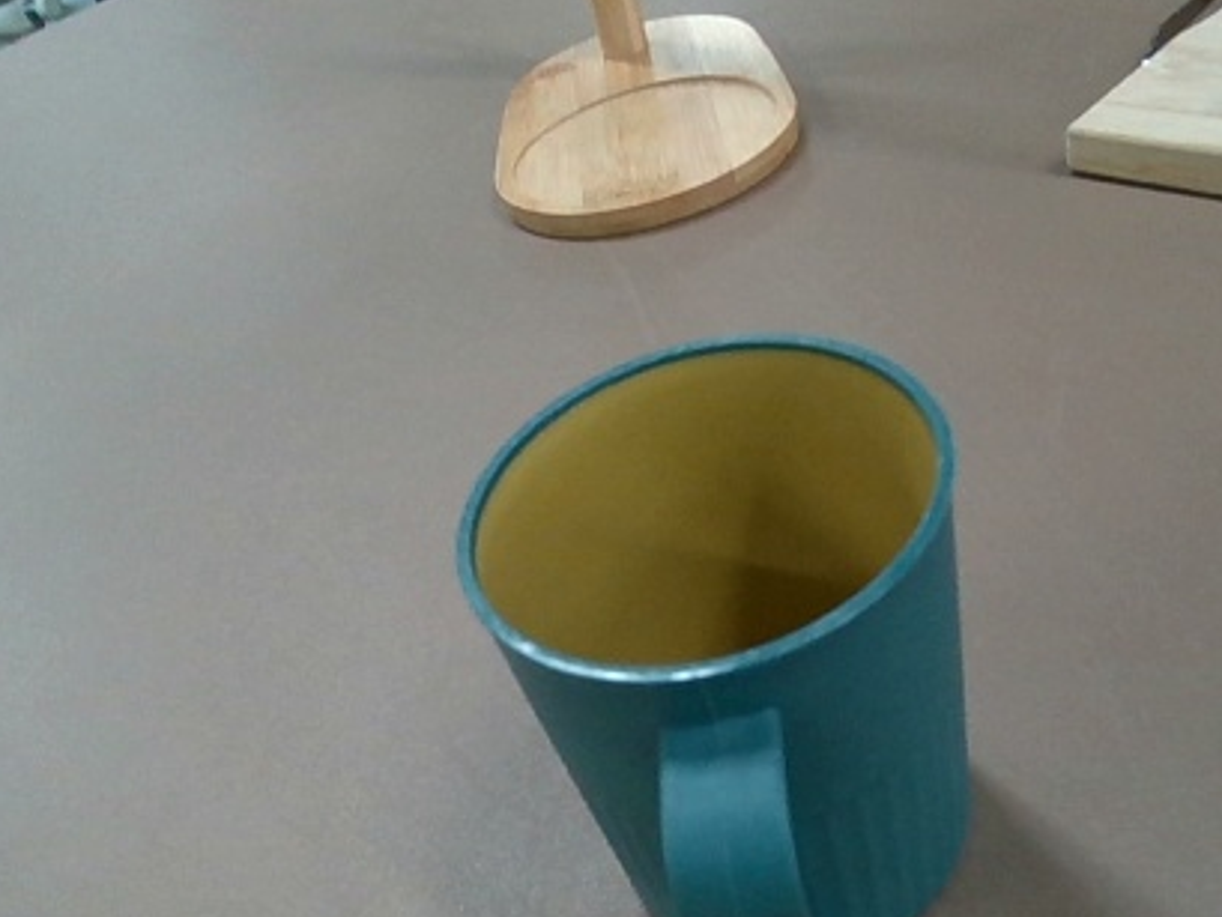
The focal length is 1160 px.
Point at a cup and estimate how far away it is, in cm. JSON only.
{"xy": [730, 679], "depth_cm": 16.1}
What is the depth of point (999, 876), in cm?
23.4
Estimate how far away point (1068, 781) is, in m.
0.25
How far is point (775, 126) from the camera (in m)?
0.48
